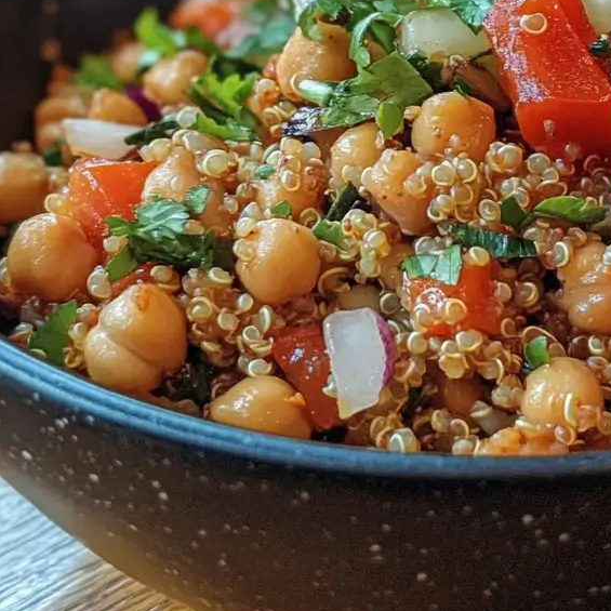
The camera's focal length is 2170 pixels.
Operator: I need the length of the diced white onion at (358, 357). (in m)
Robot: 0.013
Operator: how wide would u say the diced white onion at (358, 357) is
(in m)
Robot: 0.008
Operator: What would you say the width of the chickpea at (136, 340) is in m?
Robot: 0.012
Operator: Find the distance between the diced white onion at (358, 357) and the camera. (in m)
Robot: 0.270
